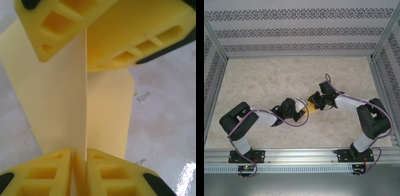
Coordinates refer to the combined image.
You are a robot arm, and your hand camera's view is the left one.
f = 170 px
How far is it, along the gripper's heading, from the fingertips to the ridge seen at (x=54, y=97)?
About 4.2 centimeters.
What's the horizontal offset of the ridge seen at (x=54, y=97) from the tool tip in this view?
Should be 1.8 centimeters to the left.
